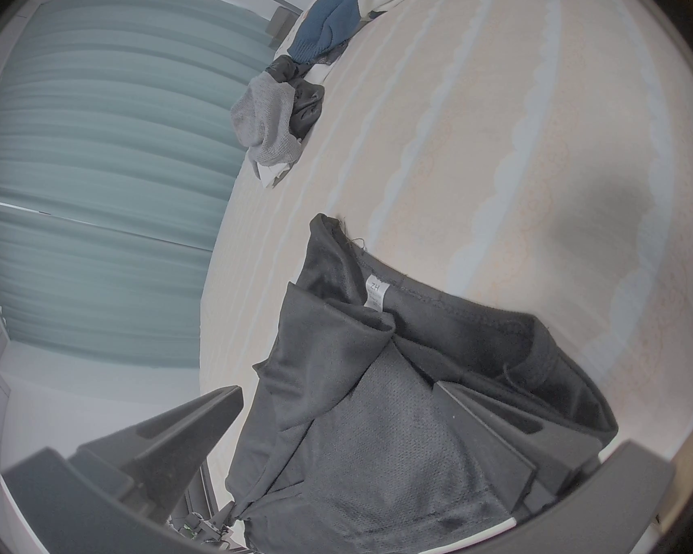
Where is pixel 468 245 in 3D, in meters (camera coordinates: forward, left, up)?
(0.103, -0.065, 0.017)

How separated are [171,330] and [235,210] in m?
1.726

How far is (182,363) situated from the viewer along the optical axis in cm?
187.0

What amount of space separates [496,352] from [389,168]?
0.479 ft

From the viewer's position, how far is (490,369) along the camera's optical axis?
0.255 feet

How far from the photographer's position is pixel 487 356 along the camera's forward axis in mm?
80

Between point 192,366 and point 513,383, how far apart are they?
283.6 cm

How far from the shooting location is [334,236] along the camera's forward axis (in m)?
0.176

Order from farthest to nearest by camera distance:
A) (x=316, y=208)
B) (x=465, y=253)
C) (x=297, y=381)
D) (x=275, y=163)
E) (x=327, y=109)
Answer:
(x=275, y=163)
(x=327, y=109)
(x=316, y=208)
(x=297, y=381)
(x=465, y=253)

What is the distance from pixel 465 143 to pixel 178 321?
227.8 centimetres

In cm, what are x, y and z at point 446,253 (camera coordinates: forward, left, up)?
(11.2, -5.6, 1.3)

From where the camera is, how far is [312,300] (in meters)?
0.149

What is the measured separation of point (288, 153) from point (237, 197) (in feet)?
2.128

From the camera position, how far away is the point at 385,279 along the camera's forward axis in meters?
0.140

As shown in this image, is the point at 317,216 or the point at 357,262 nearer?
the point at 357,262

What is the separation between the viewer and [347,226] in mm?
184

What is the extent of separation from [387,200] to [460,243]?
6.8cm

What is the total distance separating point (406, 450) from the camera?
0.091 metres

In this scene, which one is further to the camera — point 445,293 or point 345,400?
point 345,400

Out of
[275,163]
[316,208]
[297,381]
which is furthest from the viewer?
[275,163]

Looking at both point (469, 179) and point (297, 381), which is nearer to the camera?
point (469, 179)

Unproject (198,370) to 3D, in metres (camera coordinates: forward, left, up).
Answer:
(2.029, 1.773, -1.125)

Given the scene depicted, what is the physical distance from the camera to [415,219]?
0.132m
